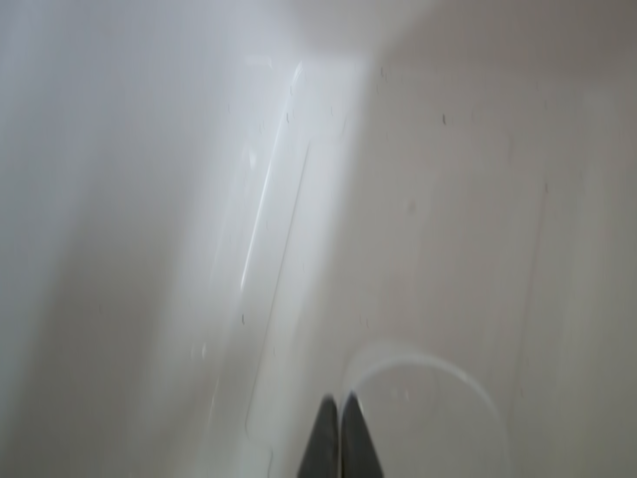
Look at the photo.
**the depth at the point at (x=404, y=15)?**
Its depth is about 5.8 inches.

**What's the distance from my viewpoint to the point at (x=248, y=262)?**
It's 7.1 inches away.

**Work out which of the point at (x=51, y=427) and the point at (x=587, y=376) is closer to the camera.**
The point at (x=51, y=427) is closest.

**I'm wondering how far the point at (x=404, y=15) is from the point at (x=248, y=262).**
Around 6.0 inches, point to point.

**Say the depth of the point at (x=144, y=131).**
4.4 inches or so.

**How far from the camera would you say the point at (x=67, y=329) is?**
Close to 3.9 inches.

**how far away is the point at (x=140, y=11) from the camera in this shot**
Close to 4.1 inches.

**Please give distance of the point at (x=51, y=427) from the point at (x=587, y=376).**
Looks like 8.8 inches.

